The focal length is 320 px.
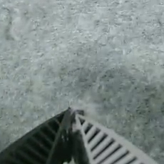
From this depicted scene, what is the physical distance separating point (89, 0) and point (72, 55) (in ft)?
0.226

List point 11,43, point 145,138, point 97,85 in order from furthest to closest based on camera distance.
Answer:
point 11,43
point 97,85
point 145,138

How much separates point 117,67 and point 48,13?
0.090 meters

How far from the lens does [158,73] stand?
237 mm

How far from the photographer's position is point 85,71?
0.246 m

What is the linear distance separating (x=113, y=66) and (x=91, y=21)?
2.17 inches

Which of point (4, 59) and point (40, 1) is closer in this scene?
point (4, 59)

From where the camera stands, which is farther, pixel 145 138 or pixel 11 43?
pixel 11 43

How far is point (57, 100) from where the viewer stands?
0.760 ft

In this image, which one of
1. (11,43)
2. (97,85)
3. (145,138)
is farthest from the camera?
(11,43)

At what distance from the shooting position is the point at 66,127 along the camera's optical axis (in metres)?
0.127

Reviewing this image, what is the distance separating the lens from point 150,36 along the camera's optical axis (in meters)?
0.261

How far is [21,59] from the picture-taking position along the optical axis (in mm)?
260

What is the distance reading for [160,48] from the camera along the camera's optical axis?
25.2cm

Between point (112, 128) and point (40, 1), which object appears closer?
point (112, 128)

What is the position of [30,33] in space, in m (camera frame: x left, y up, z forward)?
(0.044, 0.042, 0.277)

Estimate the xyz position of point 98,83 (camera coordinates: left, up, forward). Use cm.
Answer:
(-1.2, -0.1, 23.7)

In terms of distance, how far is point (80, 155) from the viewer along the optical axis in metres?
0.110

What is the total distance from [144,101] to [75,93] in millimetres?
50

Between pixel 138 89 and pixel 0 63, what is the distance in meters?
0.112

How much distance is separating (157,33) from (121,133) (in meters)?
0.096

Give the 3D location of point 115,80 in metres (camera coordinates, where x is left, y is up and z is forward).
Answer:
(-0.025, 0.001, 0.237)

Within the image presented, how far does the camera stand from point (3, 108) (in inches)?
9.19
